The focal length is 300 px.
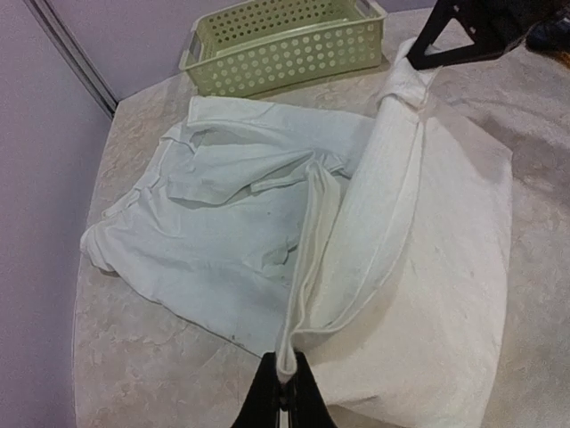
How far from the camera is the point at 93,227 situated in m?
0.316

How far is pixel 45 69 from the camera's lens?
0.382m

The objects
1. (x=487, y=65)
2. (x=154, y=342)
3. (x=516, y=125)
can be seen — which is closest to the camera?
(x=154, y=342)

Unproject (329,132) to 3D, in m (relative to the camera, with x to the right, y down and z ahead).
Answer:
(0.053, -0.088, 0.338)

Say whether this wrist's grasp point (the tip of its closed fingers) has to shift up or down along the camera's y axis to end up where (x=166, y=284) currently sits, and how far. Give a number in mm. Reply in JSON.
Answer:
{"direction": "down", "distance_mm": 24}

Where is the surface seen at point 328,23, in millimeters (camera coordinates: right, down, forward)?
(86, -350, 495)

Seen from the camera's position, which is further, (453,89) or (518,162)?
(453,89)

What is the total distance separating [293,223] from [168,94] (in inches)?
14.67

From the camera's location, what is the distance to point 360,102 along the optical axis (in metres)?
0.368

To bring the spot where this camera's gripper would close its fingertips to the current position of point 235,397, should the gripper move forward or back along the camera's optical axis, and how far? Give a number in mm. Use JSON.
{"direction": "back", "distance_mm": 27}

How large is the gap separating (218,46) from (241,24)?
0.064 metres

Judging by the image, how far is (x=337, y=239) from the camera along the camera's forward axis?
17.2 centimetres

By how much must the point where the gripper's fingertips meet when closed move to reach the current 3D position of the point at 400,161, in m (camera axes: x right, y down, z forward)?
(0.078, -0.084, 0.097)

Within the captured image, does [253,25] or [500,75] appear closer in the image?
[500,75]

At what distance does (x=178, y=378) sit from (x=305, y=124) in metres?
0.306

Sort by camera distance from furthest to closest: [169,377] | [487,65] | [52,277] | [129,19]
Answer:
[129,19], [487,65], [52,277], [169,377]

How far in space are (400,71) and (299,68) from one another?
0.209 m

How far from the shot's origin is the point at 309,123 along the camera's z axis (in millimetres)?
349

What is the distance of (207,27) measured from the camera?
1.606 ft

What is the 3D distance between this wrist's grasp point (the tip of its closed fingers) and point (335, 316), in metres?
0.065

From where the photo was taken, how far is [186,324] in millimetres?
269

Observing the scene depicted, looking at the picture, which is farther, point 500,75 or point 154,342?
point 500,75

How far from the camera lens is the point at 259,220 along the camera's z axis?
30.1 cm

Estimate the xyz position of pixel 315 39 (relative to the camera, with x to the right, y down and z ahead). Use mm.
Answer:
(43, -221, 353)

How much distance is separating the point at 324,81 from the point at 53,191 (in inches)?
17.35

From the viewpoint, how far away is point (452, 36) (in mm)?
413

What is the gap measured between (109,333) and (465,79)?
1.843 feet
